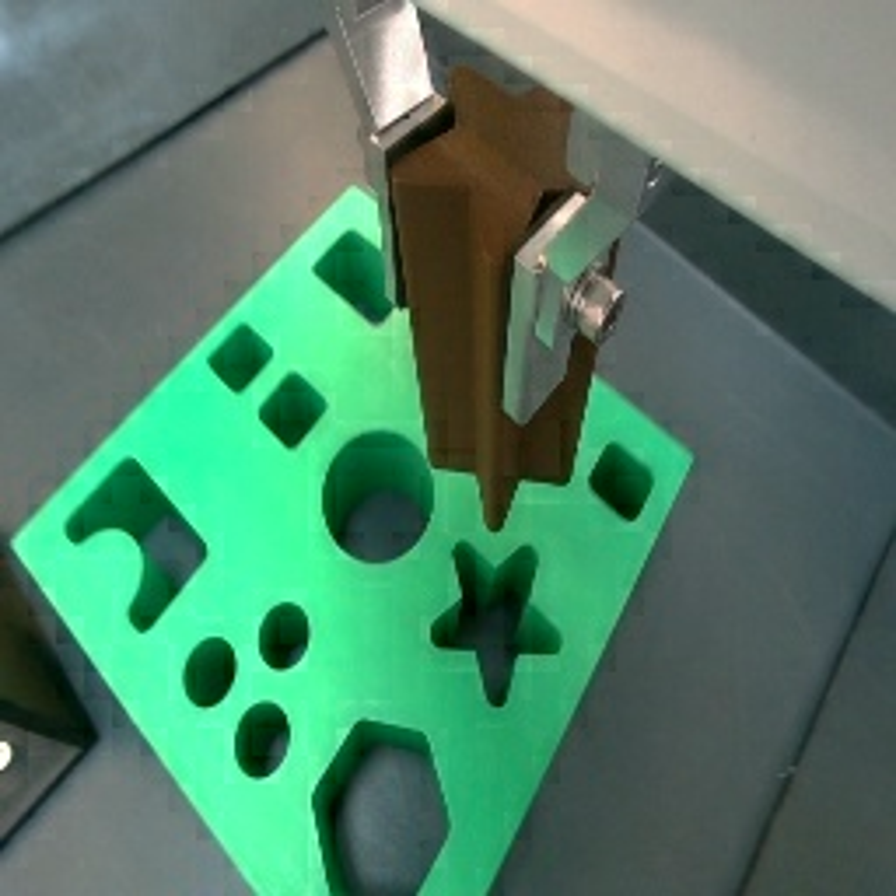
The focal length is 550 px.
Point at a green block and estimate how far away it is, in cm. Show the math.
Pixel: (264, 659)
Opposite edges: (161, 384), (555, 747)
Apparent size = √((555 - 161)² + (747 - 384)²) = 536 px
Actual size ≈ 22.8 cm
Depth = focal length × actual size / apparent size = 550 × 22.8 / 536 = 23.4 cm
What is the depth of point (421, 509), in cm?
30.6
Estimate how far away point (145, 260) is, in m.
0.374
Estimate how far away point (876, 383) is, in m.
0.332
